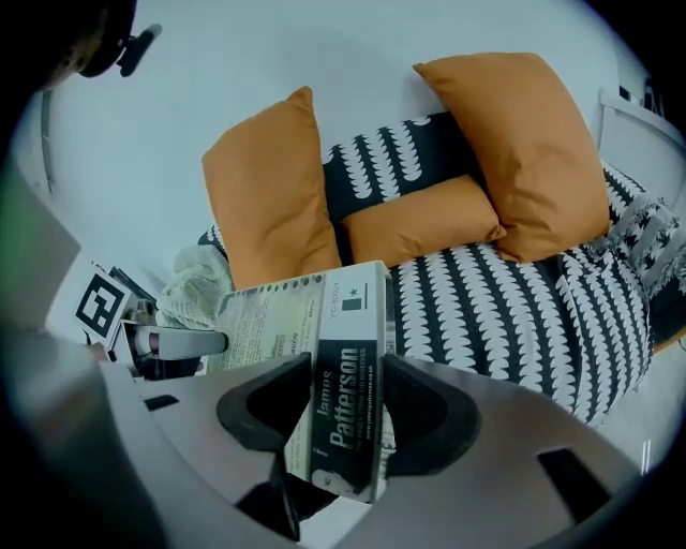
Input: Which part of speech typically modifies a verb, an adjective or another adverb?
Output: An adverb typically modifies a verb, an adjective or another adverb.
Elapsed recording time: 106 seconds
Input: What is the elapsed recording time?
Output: The elapsed recording time is 106 seconds.
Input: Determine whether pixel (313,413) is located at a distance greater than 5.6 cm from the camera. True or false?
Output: true
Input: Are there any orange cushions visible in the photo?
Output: Yes, orange cushions are visible in the photo.
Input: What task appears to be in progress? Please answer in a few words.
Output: Picking up or moving a book.
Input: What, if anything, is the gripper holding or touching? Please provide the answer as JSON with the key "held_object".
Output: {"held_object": "book"}
